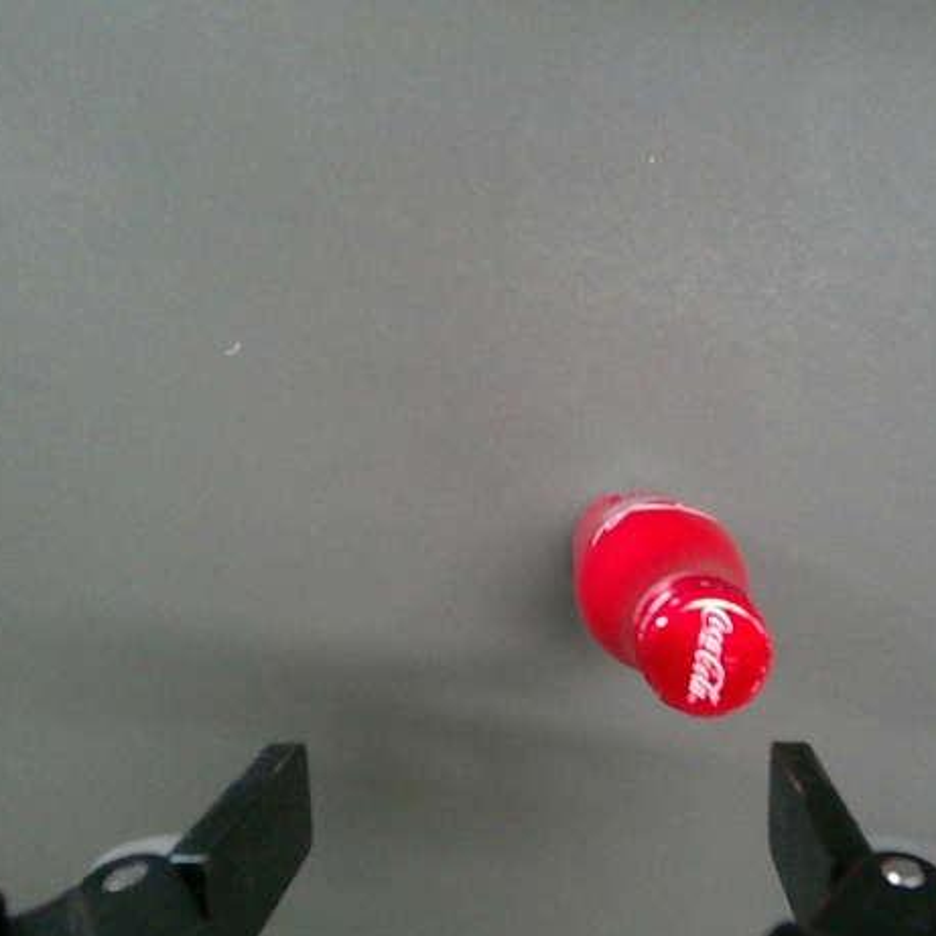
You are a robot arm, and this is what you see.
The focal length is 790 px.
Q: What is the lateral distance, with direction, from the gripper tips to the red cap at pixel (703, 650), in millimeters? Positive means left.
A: -32
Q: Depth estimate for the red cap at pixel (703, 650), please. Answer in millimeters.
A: 144
